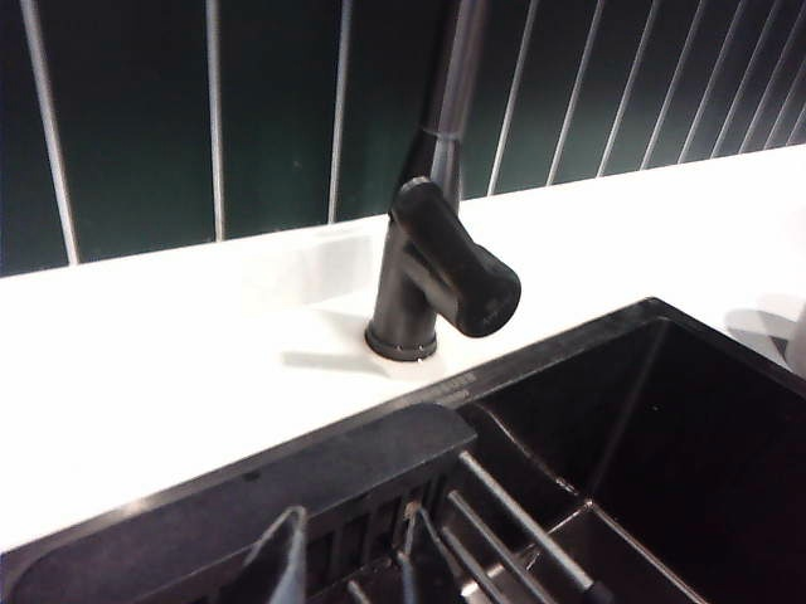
TCP to the faucet along tool axis ... 0.21 m
the faucet L/R ... right
